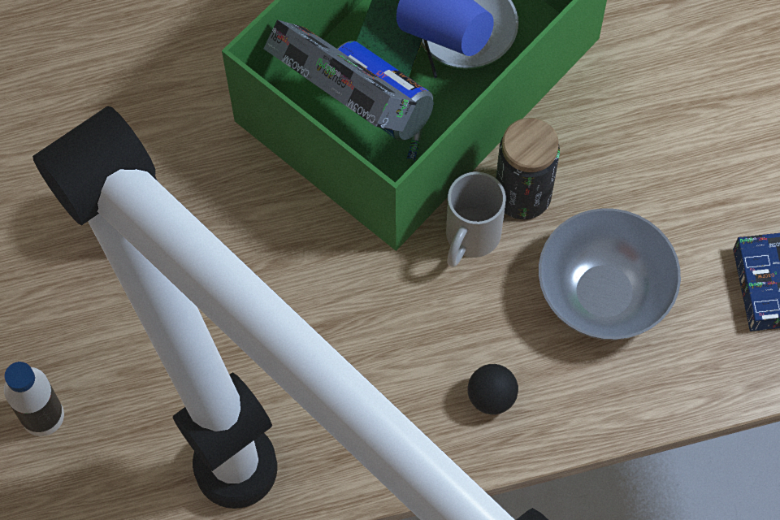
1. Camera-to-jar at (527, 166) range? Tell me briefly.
Its depth is about 1.98 m.
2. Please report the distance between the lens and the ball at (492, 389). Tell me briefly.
It's 1.96 m away.
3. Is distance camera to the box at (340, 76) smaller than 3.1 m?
Yes.
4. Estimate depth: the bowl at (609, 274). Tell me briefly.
Approximately 2.07 m.
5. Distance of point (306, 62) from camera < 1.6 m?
No.
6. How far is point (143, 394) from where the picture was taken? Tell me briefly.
Point (143, 394) sits about 2.02 m away.
